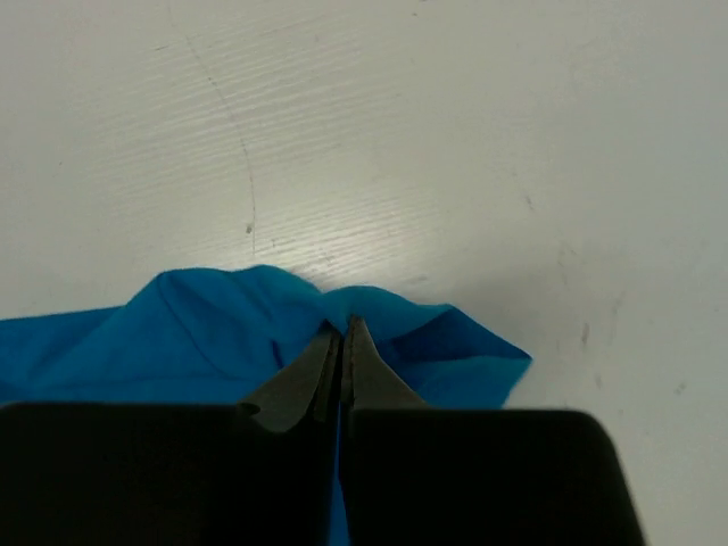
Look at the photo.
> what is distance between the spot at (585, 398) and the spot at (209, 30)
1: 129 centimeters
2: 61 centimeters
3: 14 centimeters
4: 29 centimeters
4
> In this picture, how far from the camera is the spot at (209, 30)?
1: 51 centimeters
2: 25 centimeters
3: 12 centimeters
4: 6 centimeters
2
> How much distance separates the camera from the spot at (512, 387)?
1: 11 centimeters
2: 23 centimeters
2
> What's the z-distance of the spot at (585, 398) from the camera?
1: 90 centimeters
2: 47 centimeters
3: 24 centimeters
3
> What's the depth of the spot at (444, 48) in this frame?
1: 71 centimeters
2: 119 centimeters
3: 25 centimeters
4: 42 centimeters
3
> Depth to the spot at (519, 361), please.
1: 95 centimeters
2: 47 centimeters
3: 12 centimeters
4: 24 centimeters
4
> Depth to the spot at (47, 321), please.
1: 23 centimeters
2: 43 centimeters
1
